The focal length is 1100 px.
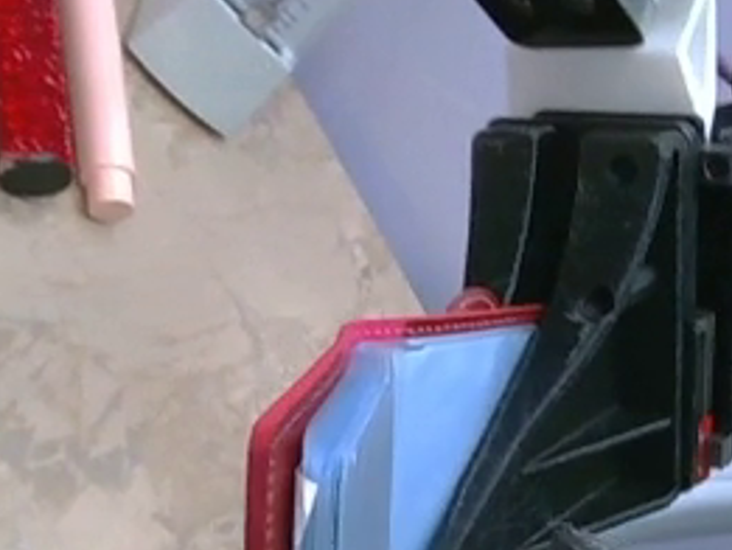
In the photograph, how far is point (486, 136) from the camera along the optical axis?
0.980ft

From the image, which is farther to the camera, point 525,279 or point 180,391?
point 180,391

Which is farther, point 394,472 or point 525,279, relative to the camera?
point 525,279

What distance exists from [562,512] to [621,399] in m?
0.03

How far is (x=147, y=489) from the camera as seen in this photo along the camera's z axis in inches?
21.29

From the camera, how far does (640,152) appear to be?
0.886ft

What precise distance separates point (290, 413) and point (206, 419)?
0.43 metres

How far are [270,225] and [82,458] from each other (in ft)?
0.89

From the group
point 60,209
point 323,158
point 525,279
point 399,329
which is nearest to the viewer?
point 399,329

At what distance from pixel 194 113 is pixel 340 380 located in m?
0.55

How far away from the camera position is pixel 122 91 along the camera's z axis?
0.62 metres

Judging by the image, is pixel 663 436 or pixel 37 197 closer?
pixel 663 436

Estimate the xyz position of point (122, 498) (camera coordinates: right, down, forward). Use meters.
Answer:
(-0.120, 0.110, 0.523)

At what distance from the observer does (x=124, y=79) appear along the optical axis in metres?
0.69

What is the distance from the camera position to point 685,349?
28.7 centimetres

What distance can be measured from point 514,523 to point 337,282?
1.717ft

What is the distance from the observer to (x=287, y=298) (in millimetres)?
722

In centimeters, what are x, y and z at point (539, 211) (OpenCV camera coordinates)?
(4.5, -1.6, 29.2)

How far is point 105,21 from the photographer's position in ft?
2.09

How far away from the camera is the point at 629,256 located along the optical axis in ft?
0.89

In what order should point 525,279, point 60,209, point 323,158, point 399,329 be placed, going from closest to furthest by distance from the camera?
point 399,329 < point 525,279 < point 60,209 < point 323,158

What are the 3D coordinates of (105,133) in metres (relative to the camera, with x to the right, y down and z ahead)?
(-0.144, -0.077, 0.600)

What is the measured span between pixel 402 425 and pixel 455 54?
2.043 feet
